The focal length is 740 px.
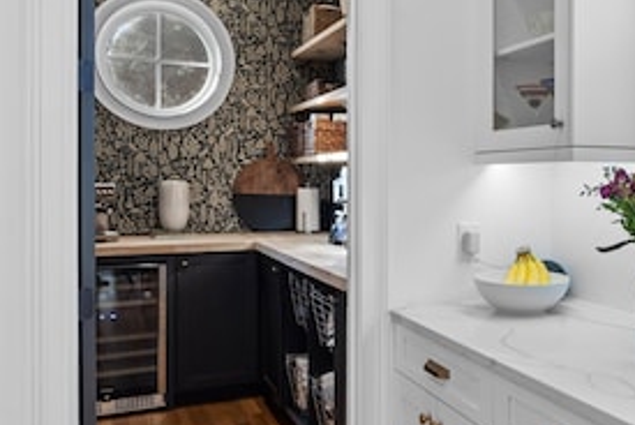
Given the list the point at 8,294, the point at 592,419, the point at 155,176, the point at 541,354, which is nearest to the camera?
the point at 592,419

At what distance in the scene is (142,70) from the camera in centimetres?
464

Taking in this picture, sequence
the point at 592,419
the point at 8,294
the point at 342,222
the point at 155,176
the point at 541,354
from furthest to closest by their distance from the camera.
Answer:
1. the point at 155,176
2. the point at 342,222
3. the point at 8,294
4. the point at 541,354
5. the point at 592,419

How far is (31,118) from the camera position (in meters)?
1.94

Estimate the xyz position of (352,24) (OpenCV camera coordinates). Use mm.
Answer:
(111, -563, 2214)

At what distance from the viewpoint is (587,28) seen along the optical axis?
5.82 ft

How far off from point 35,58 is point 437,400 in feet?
4.29

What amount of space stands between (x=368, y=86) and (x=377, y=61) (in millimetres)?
80

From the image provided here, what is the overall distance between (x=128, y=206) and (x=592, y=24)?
338 cm

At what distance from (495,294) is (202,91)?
121 inches

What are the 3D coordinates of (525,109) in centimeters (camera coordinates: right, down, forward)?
(59, -29, 201)

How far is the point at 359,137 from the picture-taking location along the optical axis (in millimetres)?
2211

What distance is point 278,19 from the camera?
479cm

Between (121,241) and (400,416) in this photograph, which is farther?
(121,241)

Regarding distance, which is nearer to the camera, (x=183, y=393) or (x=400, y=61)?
(x=400, y=61)

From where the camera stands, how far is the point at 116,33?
4598 mm

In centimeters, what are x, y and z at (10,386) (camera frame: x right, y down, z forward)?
(-72, 42, 197)

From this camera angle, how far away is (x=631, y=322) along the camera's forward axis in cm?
194

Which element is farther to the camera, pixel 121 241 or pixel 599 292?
pixel 121 241

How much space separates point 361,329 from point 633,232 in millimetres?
989

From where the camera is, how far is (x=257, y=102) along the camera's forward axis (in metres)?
4.79

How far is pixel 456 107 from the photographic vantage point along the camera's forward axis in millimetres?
2261

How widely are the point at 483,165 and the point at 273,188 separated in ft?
8.58
